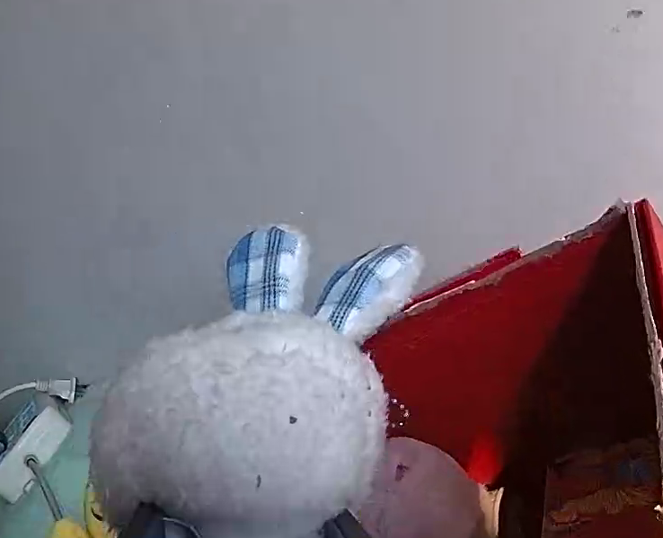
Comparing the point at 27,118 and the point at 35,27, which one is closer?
the point at 35,27

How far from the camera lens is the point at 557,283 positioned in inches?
9.35

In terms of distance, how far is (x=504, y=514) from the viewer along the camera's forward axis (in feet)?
0.94

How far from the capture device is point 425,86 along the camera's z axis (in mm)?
299

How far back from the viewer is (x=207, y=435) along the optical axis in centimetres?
11.9

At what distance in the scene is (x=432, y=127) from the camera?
312 millimetres

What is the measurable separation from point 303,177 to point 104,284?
22.8 cm

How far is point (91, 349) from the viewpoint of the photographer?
0.60 meters

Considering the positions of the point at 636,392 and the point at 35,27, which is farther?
the point at 35,27

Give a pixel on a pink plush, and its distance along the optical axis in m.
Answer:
(426, 492), 0.260 m

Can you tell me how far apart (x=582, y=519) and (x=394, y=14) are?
8.75 inches

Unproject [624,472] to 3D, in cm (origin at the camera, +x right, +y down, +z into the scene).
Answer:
(11.8, 7.6, 23.7)

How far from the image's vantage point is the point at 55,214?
0.47m

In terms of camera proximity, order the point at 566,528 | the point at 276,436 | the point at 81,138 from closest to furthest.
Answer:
the point at 276,436 < the point at 566,528 < the point at 81,138

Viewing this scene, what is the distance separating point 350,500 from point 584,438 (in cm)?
19.4

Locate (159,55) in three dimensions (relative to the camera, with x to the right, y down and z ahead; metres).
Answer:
(-0.088, -0.116, 0.337)

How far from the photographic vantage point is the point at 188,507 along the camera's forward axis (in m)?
0.12

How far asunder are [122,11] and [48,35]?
0.06 m
